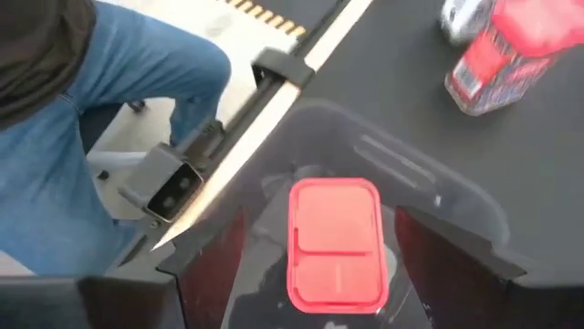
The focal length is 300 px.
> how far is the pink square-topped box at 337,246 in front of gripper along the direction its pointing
~26 mm
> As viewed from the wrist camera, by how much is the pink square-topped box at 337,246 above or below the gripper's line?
32 mm down
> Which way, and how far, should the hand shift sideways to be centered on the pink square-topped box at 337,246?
11 mm to the right
